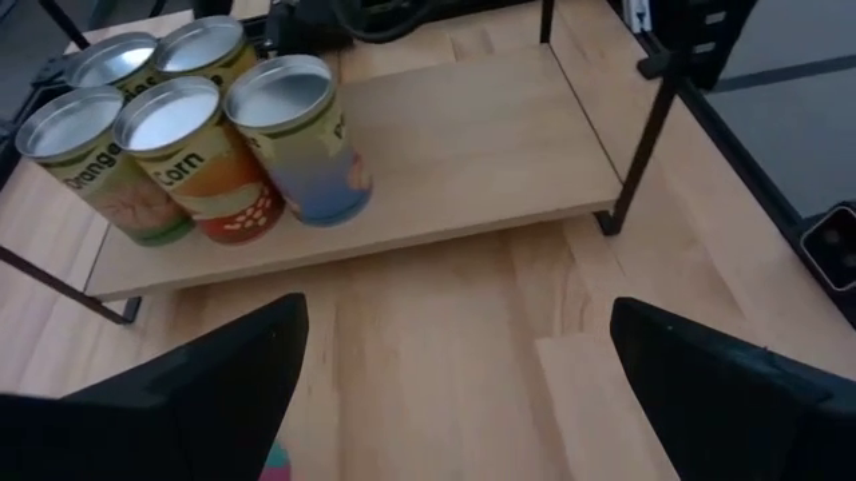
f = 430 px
If the items were listed from top to bottom as they appear in the image, would the grey lid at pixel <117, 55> come before the orange can at pixel <177, 134>?
Answer:
yes
Which way should I push the blue-lidded can at pixel <284, 108> to get it closer to the grey lid: left or right, from the camera's view?
Answer:
left
Trimming the image from the bottom edge upward, which of the orange can at pixel <177, 134> or the grey lid stays visible longer?
Answer:
the grey lid
Which edge of the image, right or left, is the blue-lidded can at pixel <284, 108> closer to than the gripper is?
Answer:
left
